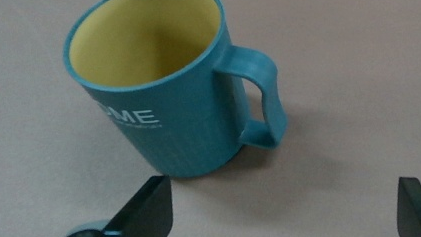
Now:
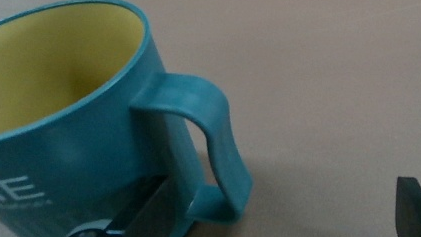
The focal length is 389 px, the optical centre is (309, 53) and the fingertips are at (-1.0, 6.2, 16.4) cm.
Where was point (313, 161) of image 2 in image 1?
[333, 109]
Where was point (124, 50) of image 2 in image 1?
[200, 21]
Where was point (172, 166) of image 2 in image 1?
[233, 108]
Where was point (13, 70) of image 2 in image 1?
[120, 30]
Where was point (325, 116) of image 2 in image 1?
[345, 74]
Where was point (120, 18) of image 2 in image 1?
out of view
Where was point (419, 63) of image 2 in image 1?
out of view
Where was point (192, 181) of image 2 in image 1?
[244, 117]
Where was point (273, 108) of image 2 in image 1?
[304, 63]
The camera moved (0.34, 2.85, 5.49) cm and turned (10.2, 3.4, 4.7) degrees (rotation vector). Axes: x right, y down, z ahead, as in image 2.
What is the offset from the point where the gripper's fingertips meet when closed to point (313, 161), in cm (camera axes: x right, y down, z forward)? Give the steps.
In image 1: (333, 109)
Lens distortion: small
Corrected for the turn = (333, 109) rotated by (-10.2, -3.4, -4.7) degrees = (318, 181)
Parallax in y = 181 - 161 = 20 px
Pixels from centre = 181 - 53 = 128 px
Depth = (focal length * move down - pixels from centre * move ahead) / parallax = (389 * 2.85 - 128 * 5.49) / 20 = (1108.65 - 702.72) / 20 = 405.93 / 20 = 20.3 cm
Right of the camera = (x - centre x) * depth / focal length = (313 - 309) * 20.3 / 389 = 0.2 cm
Down from the camera = (y - centre y) * depth / focal length = (161 - 53) * 20.3 / 389 = 5.6 cm
Offset = (right, down, depth) - fingertips = (0.2, 5.6, 20.3) - (-1.0, 6.2, 16.4) = (1.2, -0.6, 3.9) cm
Between the fingers? no
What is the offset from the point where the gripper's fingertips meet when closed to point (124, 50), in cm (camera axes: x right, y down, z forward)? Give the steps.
In image 1: (200, 21)
Lens distortion: small
Corrected for the turn = (200, 21) rotated by (-10.2, -3.4, -4.7) degrees = (175, 101)
Parallax in x = 175 - 124 = 51 px
Pixels from centre = 175 - 309 = -134 px
Depth = (focal length * move right - pixels from centre * move ahead) / parallax = (389 * 0.34 - (-134) * 5.49) / 51 = (132.26 - (-735.66)) / 51 = 867.92 / 51 = 17.0 cm
Right of the camera = (x - centre x) * depth / focal length = (124 - 309) * 17.0 / 389 = -8.1 cm
Down from the camera = (y - centre y) * depth / focal length = (50 - 53) * 17.0 / 389 = -0.1 cm
Offset = (right, down, depth) - fingertips = (-8.1, -0.1, 17.0) - (-1.0, 6.2, 16.4) = (-7.1, -6.3, 0.6) cm
Between the fingers? no
